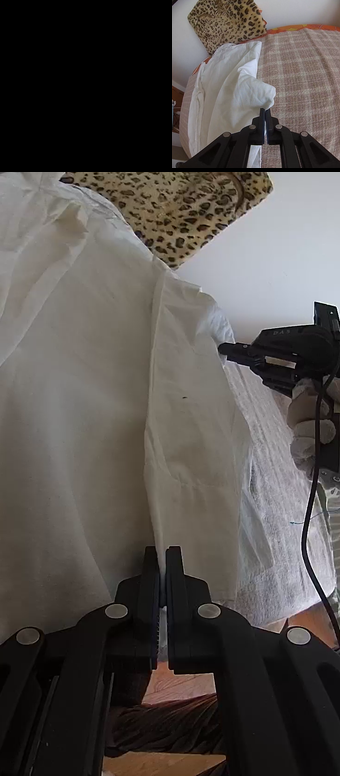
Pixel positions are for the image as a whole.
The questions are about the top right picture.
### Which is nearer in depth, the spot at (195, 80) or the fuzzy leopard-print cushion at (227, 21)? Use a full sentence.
Weighing the spot at (195, 80) against the fuzzy leopard-print cushion at (227, 21) for camera distance, the nearer is the fuzzy leopard-print cushion at (227, 21).

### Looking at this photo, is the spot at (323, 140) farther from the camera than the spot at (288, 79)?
no

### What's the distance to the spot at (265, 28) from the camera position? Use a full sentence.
In this image, the depth of the spot at (265, 28) is roughly 27.8 centimetres.

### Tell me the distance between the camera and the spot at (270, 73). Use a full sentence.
Relative to the camera, the spot at (270, 73) sits at a depth of 17.9 centimetres.

